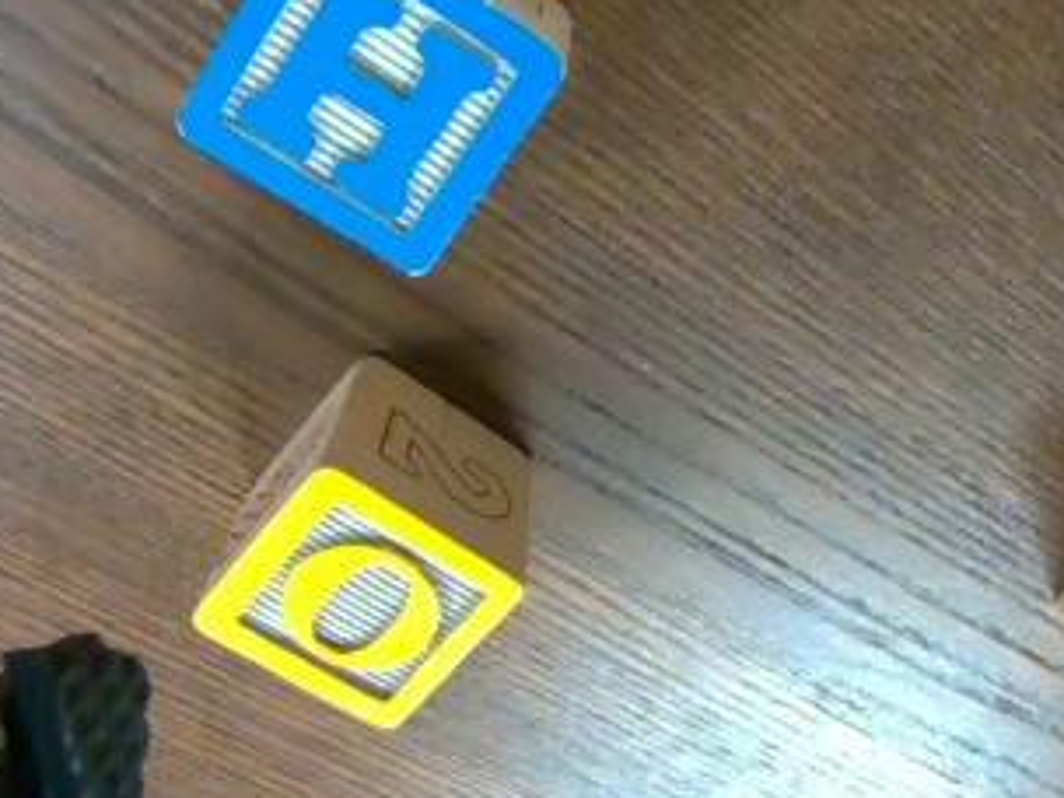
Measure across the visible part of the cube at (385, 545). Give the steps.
Real size ~ 4.0 cm
Edges: (298, 683), (467, 417)
Size in the image = sqrt((467 - 298)**2 + (683 - 417)**2) = 315 px
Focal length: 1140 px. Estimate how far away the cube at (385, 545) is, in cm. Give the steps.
Depth = focal length * real size / size in the image = 1140 * 4.0 / 315 = 14.5 cm
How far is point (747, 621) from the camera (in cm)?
18.4
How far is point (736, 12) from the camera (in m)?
0.146
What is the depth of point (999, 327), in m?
0.168
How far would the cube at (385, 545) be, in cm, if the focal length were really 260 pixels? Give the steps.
Depth = focal length * real size / size in the image = 260 * 4.0 / 315 = 3.3 cm
